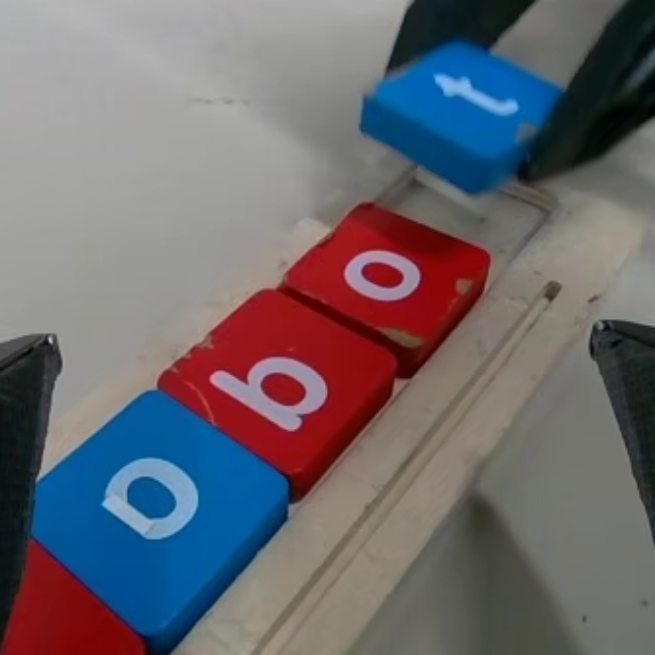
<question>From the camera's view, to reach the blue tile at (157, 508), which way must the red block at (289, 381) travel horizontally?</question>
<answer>left</answer>
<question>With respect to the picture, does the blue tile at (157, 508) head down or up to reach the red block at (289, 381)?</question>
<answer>up</answer>
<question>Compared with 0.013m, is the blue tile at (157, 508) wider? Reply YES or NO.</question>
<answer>YES.</answer>
